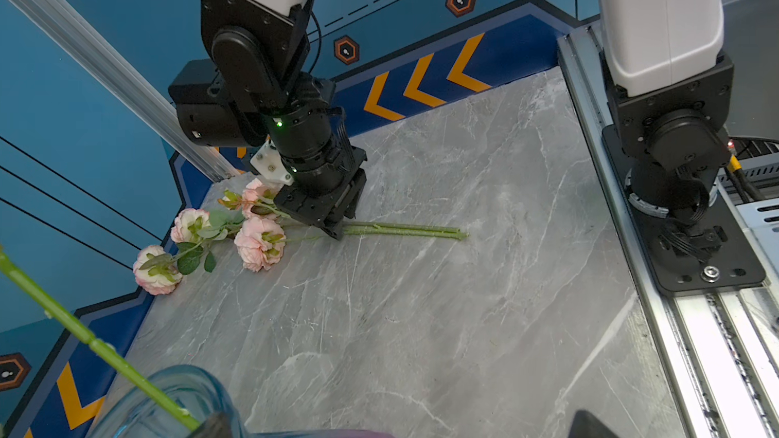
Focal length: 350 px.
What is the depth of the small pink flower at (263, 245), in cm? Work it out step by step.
Actual size ≈ 6.9 cm
Opposite edges: (235, 236), (282, 252)
Size in pixels = sqrt((282 - 235)^2 + (252 - 236)^2) = 50 px
Depth = focal length * actual size / size in pixels = 350 * 6.9 / 50 = 48.3 cm
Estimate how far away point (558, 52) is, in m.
0.527
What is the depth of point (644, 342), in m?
0.282
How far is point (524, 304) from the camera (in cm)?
33.7
